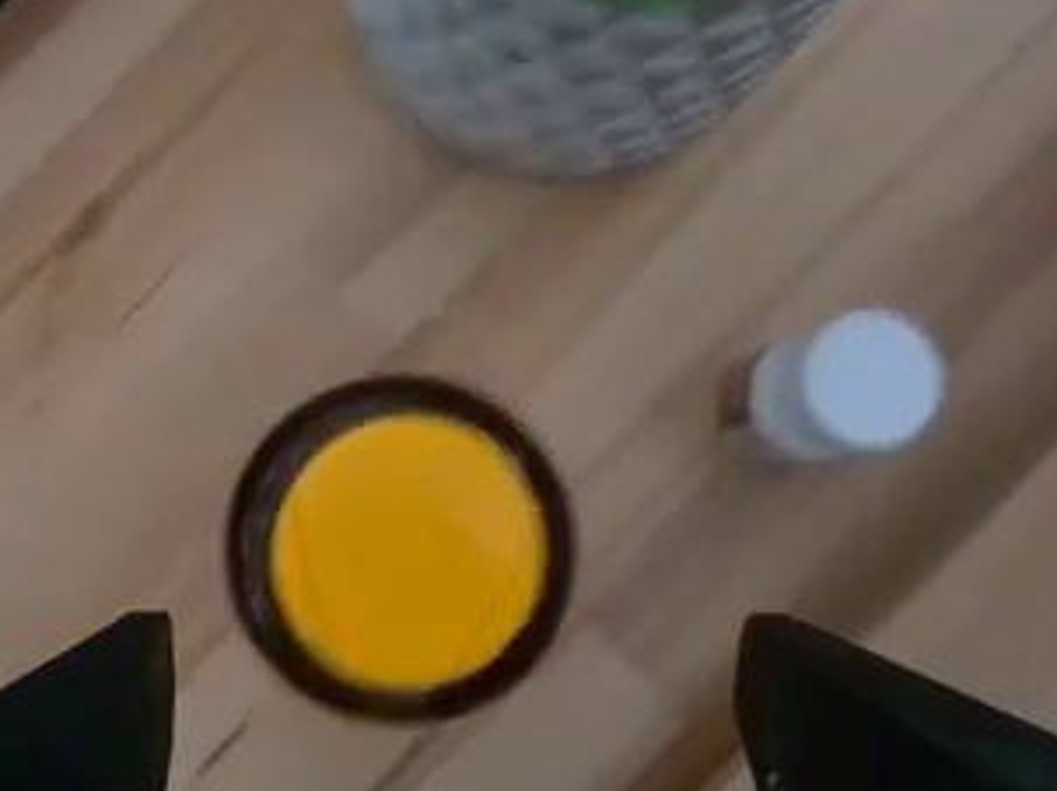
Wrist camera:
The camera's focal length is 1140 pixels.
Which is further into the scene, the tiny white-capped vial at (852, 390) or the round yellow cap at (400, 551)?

The tiny white-capped vial

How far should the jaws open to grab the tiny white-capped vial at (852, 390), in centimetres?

3.3 cm

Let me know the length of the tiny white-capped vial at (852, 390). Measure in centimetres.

4.9 cm

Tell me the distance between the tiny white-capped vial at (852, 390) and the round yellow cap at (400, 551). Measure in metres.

0.134 m

